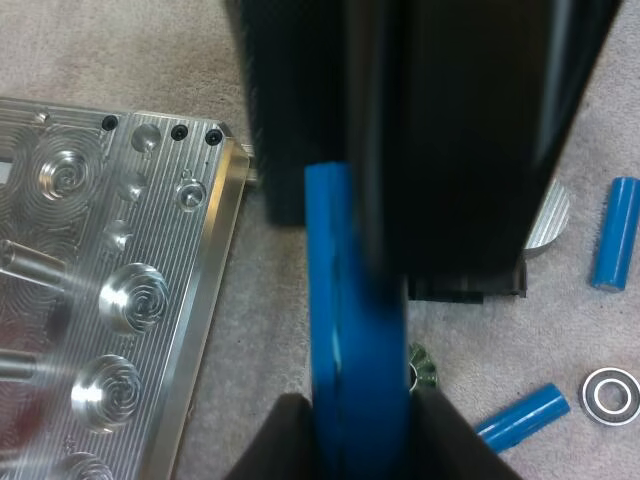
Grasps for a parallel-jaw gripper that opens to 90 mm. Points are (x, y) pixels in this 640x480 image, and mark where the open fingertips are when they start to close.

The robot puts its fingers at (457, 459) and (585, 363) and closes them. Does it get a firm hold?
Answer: Yes

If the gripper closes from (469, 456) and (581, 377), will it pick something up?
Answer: Yes

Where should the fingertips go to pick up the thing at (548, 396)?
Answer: [[504, 385], [548, 451]]

